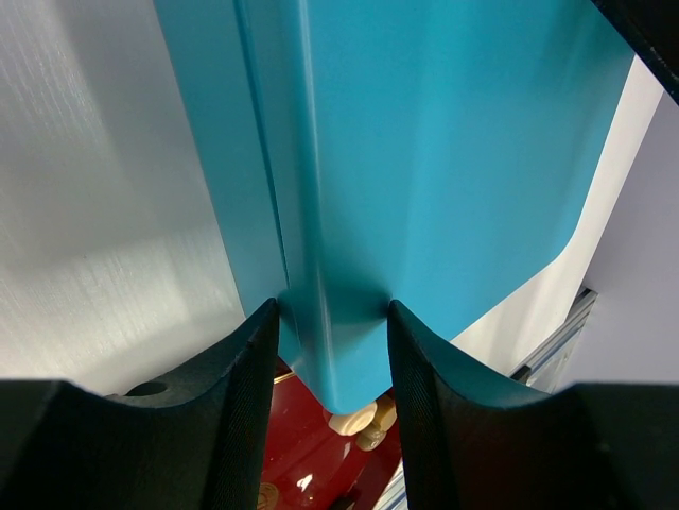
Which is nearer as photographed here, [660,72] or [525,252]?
[660,72]

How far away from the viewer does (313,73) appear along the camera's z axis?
8.4 centimetres

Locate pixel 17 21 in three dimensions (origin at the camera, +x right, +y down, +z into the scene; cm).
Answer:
(-7.9, -5.8, 10.1)

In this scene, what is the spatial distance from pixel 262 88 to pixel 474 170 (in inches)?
3.13

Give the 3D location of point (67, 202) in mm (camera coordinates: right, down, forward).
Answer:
(-84, -17, 126)

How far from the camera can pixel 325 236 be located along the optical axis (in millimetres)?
106

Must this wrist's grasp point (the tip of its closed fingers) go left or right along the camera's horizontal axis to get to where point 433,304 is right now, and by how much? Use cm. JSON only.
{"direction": "right", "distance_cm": 4.0}

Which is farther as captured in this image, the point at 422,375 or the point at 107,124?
the point at 107,124

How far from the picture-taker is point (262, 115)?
97 millimetres

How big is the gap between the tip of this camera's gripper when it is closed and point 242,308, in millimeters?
55

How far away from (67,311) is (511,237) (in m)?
0.180

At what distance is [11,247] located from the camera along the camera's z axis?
12.2cm

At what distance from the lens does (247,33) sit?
8.7cm

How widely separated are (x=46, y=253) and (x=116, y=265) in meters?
0.022

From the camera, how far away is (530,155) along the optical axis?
164 mm

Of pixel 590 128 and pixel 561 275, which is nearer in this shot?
pixel 590 128

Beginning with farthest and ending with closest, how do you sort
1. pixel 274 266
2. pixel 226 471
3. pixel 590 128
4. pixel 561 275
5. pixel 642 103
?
pixel 561 275
pixel 642 103
pixel 590 128
pixel 274 266
pixel 226 471

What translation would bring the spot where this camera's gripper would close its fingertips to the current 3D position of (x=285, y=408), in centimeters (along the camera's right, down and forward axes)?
(-3.0, 7.3, 10.3)

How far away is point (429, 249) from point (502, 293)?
0.090m

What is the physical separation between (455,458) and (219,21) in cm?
9.9

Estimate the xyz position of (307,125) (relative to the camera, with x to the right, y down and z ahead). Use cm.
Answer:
(-0.7, -2.8, 8.9)

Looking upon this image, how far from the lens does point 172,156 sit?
0.461ft

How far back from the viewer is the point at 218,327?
190 millimetres

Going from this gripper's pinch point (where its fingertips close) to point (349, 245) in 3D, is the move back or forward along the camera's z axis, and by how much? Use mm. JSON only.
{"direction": "back", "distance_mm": 35}

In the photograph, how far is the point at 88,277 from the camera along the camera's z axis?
141mm

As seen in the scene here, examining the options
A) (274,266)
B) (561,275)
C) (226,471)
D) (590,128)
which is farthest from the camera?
(561,275)

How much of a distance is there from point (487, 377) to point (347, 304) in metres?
0.053
